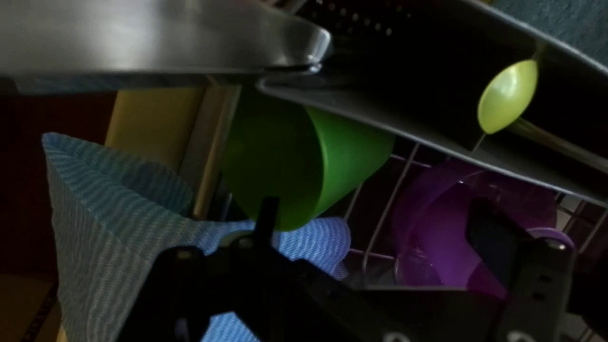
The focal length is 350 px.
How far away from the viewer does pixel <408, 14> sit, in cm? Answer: 15.5 centimeters
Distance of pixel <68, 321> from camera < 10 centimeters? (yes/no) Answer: no
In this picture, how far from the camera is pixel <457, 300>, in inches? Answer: 3.6 inches
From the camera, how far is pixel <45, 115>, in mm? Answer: 1063 millimeters
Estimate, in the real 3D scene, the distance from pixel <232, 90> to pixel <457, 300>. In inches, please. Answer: 4.6 inches
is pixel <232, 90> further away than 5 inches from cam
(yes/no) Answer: yes
